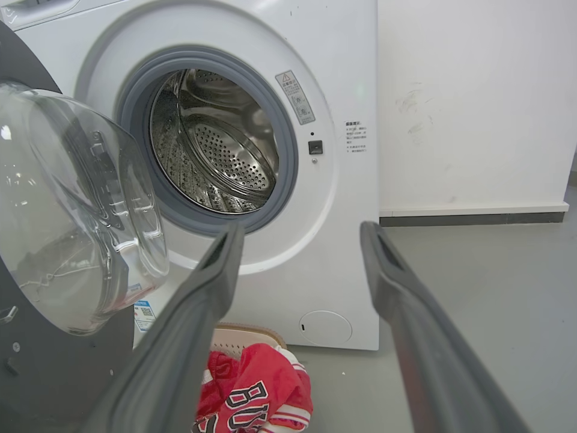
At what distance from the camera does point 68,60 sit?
1.570 feet

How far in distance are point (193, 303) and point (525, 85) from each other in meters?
1.15

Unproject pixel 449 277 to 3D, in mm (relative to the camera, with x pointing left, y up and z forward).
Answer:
(-476, -181, 863)

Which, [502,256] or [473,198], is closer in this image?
[502,256]

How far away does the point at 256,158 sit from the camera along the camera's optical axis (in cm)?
90.7

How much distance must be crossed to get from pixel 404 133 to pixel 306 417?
2.909ft

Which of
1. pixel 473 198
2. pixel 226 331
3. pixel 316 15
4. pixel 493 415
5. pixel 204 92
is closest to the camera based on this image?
pixel 493 415

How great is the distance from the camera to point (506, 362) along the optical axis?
1.978 ft

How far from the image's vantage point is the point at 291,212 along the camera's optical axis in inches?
21.27

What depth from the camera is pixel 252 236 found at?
0.58m

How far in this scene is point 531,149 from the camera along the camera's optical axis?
926mm

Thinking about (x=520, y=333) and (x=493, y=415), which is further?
(x=520, y=333)

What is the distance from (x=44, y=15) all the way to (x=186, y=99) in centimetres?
43.4

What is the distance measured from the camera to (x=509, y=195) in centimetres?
100.8

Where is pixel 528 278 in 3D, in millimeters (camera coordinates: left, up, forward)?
(-677, -176, 802)

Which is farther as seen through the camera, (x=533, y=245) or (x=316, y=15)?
(x=533, y=245)

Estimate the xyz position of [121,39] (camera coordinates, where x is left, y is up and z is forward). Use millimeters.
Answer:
(265, 280, 463)

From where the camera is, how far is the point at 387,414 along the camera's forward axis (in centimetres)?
55.1

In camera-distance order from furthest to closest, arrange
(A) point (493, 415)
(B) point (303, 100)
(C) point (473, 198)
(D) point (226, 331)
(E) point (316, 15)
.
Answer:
(C) point (473, 198) → (D) point (226, 331) → (B) point (303, 100) → (E) point (316, 15) → (A) point (493, 415)

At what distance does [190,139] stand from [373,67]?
26.75 inches

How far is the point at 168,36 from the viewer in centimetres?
44.3

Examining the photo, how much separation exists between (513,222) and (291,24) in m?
1.09

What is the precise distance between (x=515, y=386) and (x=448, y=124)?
0.76m
